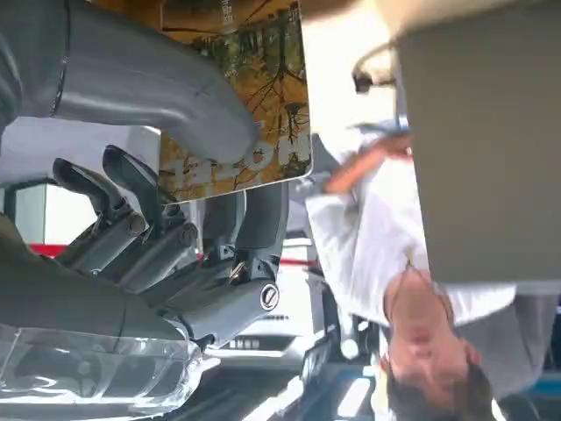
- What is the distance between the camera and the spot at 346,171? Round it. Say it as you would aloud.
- one hundred four centimetres
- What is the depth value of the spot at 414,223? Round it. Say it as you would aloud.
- ninety-three centimetres
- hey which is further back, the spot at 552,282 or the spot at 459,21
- the spot at 459,21
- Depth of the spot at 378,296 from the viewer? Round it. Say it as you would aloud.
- ninety-three centimetres
